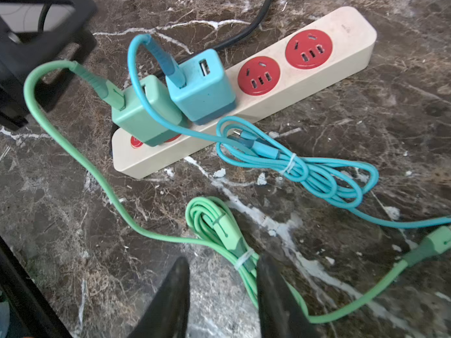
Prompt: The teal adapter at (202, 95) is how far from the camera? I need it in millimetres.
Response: Its depth is about 153mm.

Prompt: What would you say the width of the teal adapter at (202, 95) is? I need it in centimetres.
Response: Something like 3.9cm.

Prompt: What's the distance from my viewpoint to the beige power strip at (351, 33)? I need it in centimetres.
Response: It's 17.4cm away.

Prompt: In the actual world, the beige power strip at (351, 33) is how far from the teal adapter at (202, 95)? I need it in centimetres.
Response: It's about 13.0cm.

